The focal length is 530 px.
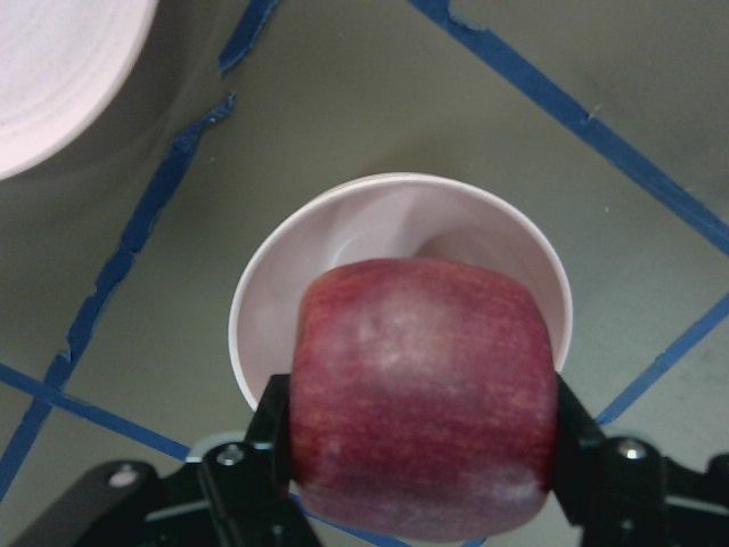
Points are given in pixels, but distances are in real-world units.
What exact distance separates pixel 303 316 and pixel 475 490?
59mm

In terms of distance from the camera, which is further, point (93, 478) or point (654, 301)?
point (654, 301)

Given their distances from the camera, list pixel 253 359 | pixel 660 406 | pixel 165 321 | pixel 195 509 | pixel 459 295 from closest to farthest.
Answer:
pixel 195 509, pixel 459 295, pixel 253 359, pixel 165 321, pixel 660 406

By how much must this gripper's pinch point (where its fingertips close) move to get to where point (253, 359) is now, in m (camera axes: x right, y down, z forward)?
(-0.055, -0.007, 0.033)

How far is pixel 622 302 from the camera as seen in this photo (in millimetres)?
248

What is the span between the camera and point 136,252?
22.5 cm

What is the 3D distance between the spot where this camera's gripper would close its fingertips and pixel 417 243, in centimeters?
8.7

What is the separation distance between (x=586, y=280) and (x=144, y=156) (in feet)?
0.642

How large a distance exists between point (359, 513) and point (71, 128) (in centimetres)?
15.2

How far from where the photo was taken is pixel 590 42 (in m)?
0.201

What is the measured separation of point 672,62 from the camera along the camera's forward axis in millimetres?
205

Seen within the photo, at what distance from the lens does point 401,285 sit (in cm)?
13.0

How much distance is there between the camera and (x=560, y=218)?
0.229 metres

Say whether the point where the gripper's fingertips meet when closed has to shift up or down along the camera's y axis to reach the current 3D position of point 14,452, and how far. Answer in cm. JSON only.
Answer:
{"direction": "down", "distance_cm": 5.2}

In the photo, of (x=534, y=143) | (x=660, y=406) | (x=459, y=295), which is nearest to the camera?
(x=459, y=295)

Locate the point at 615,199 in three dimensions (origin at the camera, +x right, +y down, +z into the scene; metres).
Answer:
(0.103, -0.030, 0.227)

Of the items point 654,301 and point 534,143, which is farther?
point 654,301

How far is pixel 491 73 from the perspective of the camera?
0.667 feet

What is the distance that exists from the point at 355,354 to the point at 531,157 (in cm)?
13.6

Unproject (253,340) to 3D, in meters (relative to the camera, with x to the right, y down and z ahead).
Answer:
(-0.043, 0.025, 0.192)

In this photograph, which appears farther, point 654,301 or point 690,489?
point 654,301

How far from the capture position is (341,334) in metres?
0.124

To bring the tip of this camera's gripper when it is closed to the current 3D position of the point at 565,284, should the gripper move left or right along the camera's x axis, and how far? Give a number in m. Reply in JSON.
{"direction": "right", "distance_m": 0.053}

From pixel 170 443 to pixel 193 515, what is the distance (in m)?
0.190

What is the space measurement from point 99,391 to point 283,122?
0.156 m

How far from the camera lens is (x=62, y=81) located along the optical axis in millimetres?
189

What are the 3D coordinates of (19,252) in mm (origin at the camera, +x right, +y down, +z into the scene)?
(-148, -8, 222)
